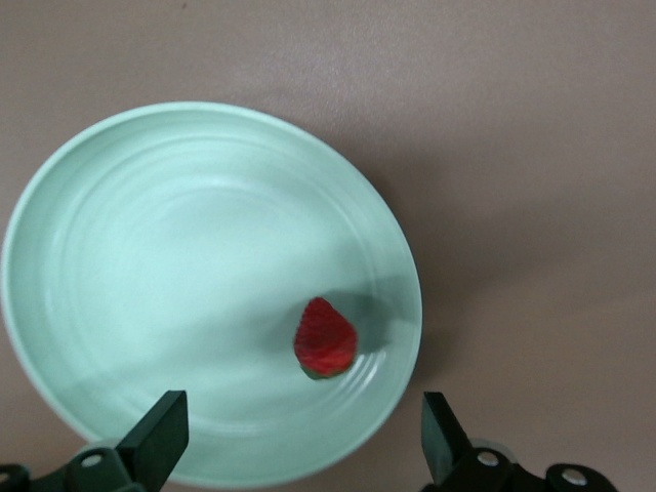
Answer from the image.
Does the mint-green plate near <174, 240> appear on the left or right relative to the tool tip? Left.
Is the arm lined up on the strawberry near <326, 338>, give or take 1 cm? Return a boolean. False
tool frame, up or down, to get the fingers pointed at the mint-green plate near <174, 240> Up.
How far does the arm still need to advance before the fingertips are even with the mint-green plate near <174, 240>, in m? Approx. 0.037 m.
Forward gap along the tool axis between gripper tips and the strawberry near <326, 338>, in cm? Approx. 2.4 cm.
